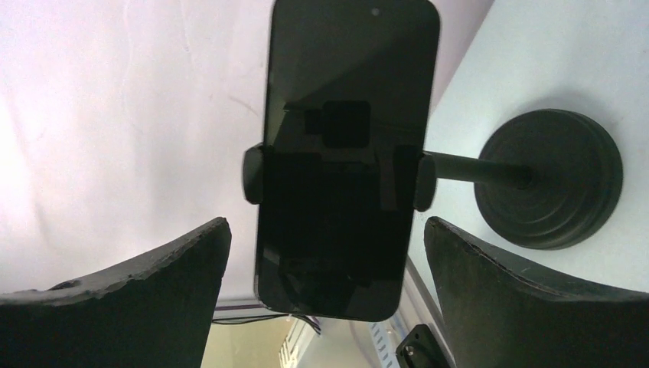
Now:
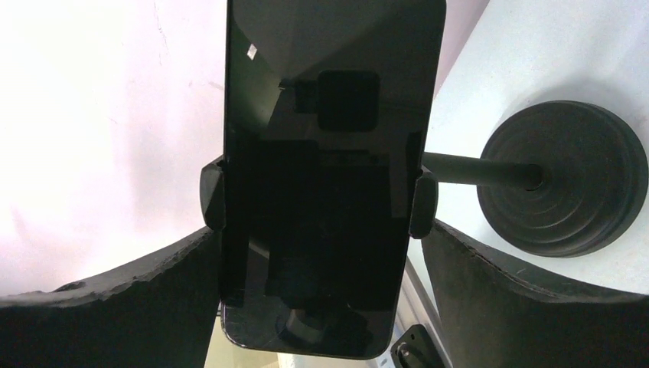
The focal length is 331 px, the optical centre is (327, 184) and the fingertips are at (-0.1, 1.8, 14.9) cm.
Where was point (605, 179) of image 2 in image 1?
[586, 176]
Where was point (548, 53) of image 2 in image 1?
[535, 69]
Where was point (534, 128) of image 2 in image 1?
[524, 133]
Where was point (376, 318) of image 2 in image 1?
[377, 288]
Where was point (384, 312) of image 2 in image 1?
[385, 281]
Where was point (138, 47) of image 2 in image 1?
[166, 63]
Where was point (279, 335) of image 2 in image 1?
[292, 299]
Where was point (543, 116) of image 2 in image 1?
[532, 123]
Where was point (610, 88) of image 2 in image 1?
[588, 98]
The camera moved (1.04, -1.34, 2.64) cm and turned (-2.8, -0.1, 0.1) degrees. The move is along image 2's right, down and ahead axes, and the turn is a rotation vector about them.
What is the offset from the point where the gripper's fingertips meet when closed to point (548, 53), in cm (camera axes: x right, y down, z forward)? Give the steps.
Same point in image 1: (535, 69)
Lens distortion: small
Corrected for the turn = (535, 69) rotated by (2.8, 0.1, -0.1) degrees = (539, 50)
Parallax in x = 539 − 548 = -9 px, too small to triangulate
Estimated depth ≈ 24.8 cm
Right of the camera ≈ 16.8 cm
Down from the camera ≈ -10.0 cm
From the fingertips = (right, down, depth) − fingertips = (16.8, -10.0, 24.8) − (-0.1, 1.8, 14.9) = (16.9, -11.8, 9.9) cm
Between the fingers? no
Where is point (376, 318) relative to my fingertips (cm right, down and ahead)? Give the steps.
Same point in image 1: (377, 288)
Lens distortion: small
Corrected for the turn = (377, 288) rotated by (2.8, 0.1, -0.1) degrees = (377, 270)
Parallax in y = 270 − 318 = -48 px
Pixels from centre = 270 − 184 = 86 px
Depth = (focal length × move down − pixels from centre × move ahead) ÷ parallax = (331 × (-1.34) − 86 × 2.64) ÷ (-48) = (-443.54 − 227.04) ÷ (-48) = -670.58 ÷ (-48) = 14.0 cm
Right of the camera = (x − centre x) × depth ÷ focal length = (376 − 327) × 14.0 ÷ 331 = 2.1 cm
Down from the camera = (y − centre y) × depth ÷ focal length = (318 − 184) × 14.0 ÷ 331 = 5.7 cm
From the fingertips = (right, down, depth) − fingertips = (2.1, 5.7, 14.0) − (-0.1, 1.8, 14.9) = (2.2, 3.9, -0.9) cm
Between the fingers? maybe
